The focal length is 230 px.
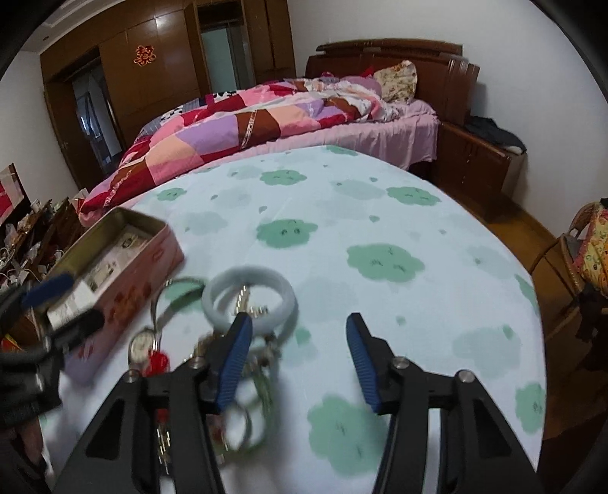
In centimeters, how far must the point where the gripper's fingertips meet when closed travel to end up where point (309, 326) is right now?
4.7

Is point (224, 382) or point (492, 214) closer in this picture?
point (224, 382)

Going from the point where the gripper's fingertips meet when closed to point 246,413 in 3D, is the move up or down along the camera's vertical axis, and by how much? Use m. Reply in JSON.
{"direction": "down", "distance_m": 0.067}

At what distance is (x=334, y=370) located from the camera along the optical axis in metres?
0.146

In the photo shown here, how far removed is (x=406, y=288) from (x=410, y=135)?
1.260m

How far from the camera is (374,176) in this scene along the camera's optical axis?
302 millimetres

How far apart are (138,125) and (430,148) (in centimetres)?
334.3

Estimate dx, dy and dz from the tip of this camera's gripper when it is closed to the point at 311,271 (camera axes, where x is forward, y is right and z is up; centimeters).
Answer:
(8.0, 1.2, 2.5)

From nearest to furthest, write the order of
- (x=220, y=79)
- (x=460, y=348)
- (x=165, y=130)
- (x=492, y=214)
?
1. (x=460, y=348)
2. (x=165, y=130)
3. (x=492, y=214)
4. (x=220, y=79)

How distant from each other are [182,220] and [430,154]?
1484 millimetres

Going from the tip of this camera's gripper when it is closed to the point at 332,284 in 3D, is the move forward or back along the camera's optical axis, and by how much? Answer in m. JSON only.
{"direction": "forward", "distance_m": 0.067}

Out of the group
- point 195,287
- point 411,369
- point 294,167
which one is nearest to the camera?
point 411,369

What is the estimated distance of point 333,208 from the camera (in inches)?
10.48

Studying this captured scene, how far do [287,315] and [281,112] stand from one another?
103.6 centimetres

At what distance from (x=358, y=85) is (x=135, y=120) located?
285.2 cm

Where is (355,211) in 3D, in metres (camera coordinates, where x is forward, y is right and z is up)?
(0.257, 0.067, 0.055)

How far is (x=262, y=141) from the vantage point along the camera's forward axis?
86.9 cm

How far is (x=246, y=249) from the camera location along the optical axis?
9.47 inches

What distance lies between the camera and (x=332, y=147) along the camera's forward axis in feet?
1.249

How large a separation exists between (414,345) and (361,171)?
0.254 metres

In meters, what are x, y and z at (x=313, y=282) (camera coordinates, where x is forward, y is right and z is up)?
(0.201, 0.015, -0.020)

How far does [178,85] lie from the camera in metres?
2.138

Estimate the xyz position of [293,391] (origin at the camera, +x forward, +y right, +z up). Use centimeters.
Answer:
(13.9, -0.2, -8.9)

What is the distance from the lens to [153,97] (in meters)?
2.066

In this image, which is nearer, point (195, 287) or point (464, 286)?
point (464, 286)

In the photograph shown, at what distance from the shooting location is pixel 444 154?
3.812 feet

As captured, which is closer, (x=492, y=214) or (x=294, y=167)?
(x=294, y=167)
